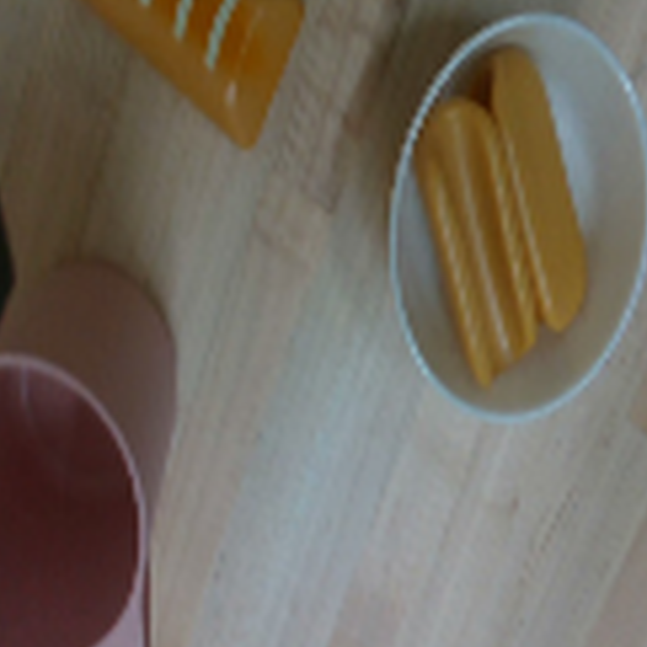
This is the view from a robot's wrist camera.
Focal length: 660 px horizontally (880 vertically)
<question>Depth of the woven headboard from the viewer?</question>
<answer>No woven headboard in view.</answer>
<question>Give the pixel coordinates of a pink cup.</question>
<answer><61, 499></answer>
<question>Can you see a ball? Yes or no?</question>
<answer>No.</answer>
